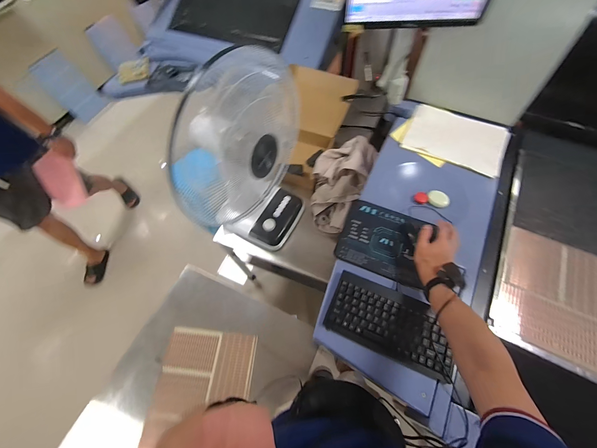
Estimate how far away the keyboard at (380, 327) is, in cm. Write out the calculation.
Endpoints: (327, 308), (453, 366)
Actual span ≈ 33.5 cm
Span in the image = √((453 − 327)² + (366 − 308)²) = 139 px
Focal length ≈ 250 px
Depth = focal length × actual span / span in the image = 250 × 33.5 / 139 = 60.3 cm
